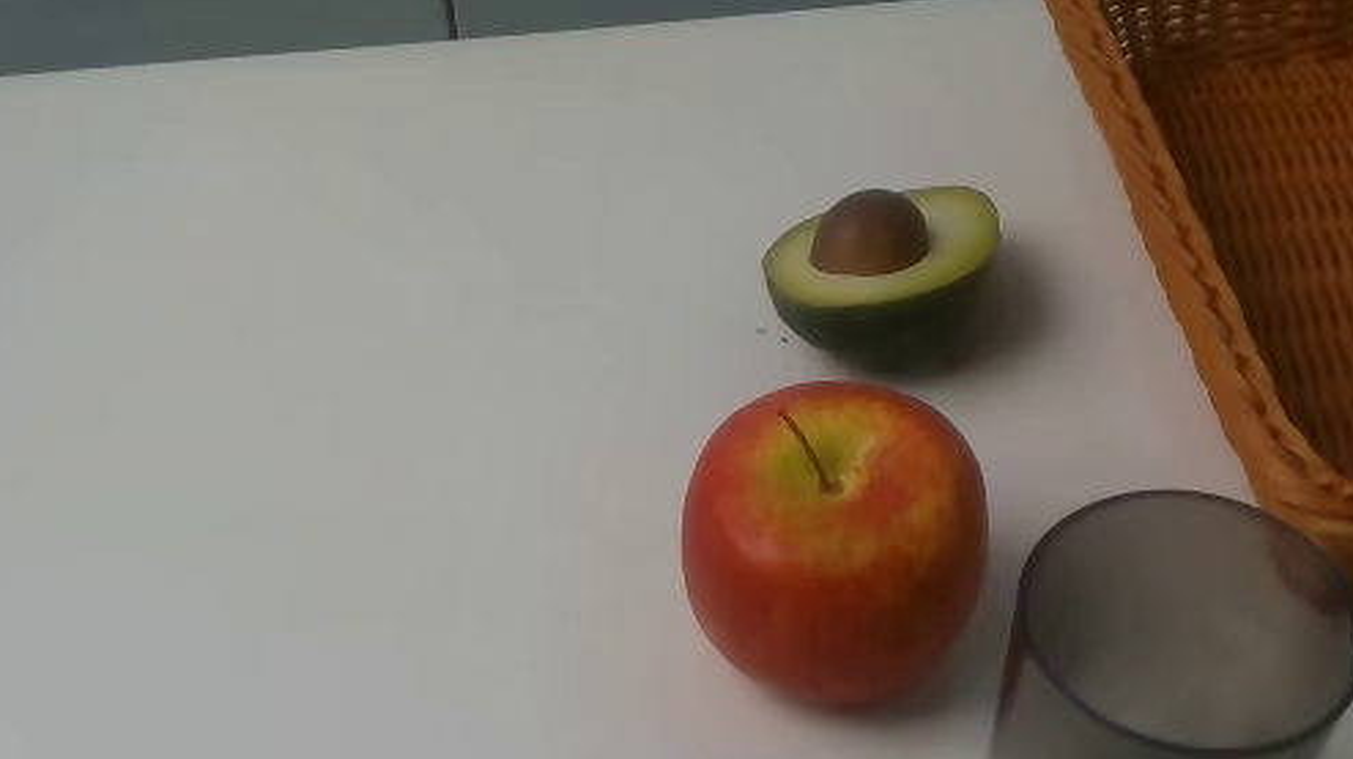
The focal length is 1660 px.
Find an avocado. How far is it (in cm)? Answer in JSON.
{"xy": [883, 261], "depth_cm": 49.7}
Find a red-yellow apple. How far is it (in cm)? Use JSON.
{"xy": [833, 543], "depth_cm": 39.9}
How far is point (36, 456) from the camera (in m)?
0.520
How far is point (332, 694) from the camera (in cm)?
45.9
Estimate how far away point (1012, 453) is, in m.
0.503
